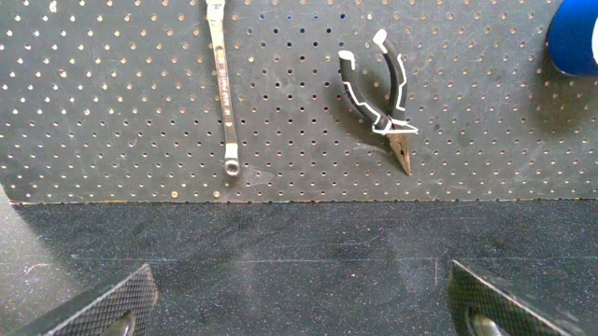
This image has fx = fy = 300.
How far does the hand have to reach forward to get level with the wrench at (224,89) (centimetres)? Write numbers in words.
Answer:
twenty-five centimetres
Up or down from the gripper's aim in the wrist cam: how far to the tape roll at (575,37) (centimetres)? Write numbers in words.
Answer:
up six centimetres
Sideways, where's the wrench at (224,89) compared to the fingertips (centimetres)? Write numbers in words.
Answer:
left nine centimetres
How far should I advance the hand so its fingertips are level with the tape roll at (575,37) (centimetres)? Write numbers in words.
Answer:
twenty-five centimetres
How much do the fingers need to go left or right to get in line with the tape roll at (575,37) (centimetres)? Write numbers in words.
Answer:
right twenty-four centimetres
